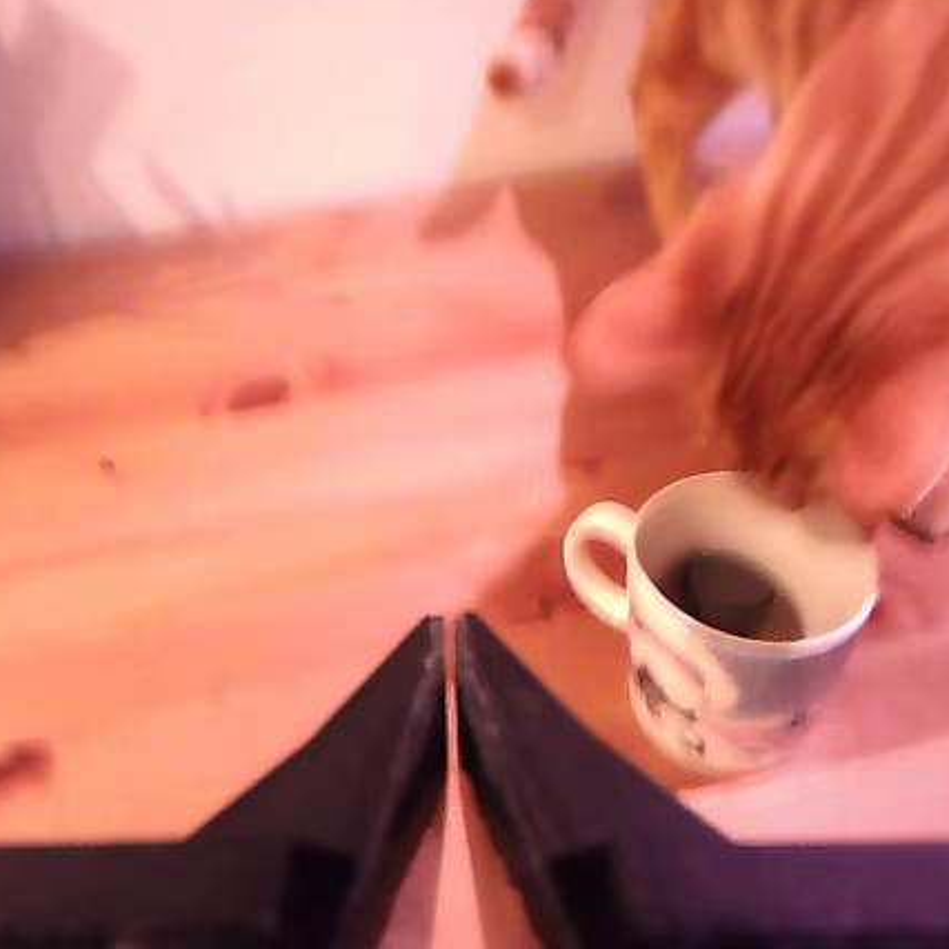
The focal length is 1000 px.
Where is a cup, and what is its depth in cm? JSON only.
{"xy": [723, 698], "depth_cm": 34.7}
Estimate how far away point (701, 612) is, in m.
0.41
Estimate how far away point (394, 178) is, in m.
0.75
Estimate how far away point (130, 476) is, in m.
0.53
